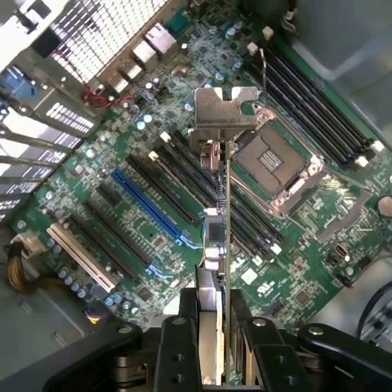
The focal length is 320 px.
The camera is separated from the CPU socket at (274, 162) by 12.4 inches.
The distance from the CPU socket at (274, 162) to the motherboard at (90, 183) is 7.2 inches.
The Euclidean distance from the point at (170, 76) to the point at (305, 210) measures 7.3 inches.
